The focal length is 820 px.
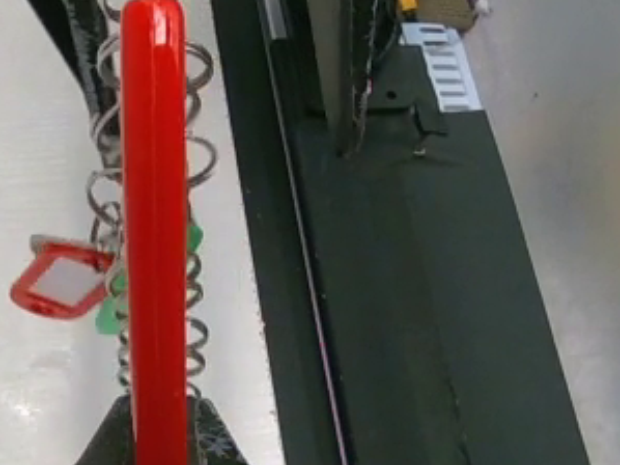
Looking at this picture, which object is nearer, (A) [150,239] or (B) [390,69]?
(A) [150,239]

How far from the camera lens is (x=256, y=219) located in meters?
0.487

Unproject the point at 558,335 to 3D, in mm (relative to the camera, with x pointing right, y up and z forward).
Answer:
(140, -60, 487)

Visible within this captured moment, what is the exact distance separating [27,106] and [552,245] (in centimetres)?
32.4

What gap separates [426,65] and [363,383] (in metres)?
0.224

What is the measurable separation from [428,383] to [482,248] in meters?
0.094

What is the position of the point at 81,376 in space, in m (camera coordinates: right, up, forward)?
(-0.118, -0.074, 0.406)

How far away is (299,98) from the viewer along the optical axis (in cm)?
52.5

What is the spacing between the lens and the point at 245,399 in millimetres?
425

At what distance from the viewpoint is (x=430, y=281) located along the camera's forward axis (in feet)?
1.582

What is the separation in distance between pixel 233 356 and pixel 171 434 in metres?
0.341

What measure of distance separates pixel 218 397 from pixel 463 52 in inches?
11.54

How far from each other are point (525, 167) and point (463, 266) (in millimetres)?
88

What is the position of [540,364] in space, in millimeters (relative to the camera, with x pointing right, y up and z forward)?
(127, -74, 474)

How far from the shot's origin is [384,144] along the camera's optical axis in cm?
52.1

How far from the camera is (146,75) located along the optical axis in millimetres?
80

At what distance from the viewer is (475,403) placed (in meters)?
0.453

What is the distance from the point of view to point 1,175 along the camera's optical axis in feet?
1.475

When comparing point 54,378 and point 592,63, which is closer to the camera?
point 54,378

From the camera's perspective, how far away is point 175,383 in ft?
0.313

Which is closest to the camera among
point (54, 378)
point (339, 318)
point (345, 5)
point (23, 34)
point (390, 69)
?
point (345, 5)

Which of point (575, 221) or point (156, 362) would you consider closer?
point (156, 362)

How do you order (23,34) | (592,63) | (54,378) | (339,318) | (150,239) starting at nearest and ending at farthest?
(150,239) < (54,378) < (339,318) < (23,34) < (592,63)
